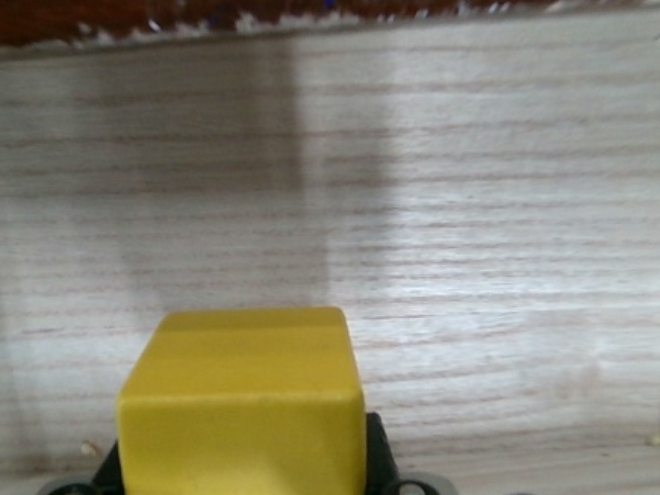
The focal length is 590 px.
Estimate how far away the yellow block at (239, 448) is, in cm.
11.8
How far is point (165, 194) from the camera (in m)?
0.193
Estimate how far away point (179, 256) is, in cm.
19.8
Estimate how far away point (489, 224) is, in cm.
19.3
